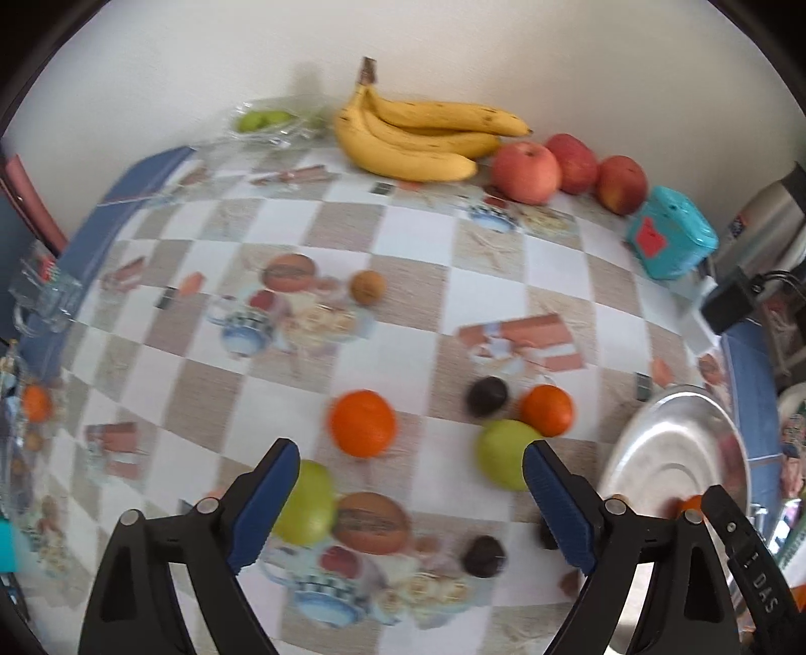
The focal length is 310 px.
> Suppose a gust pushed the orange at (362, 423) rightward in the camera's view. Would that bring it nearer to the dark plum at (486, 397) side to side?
Yes
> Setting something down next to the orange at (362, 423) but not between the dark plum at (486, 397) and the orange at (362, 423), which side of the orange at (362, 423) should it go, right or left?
Left
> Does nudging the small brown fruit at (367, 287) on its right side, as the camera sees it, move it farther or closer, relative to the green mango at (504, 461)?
Farther
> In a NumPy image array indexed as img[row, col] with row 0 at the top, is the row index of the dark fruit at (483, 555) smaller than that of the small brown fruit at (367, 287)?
No
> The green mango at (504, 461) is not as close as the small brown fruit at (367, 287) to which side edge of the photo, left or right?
Left
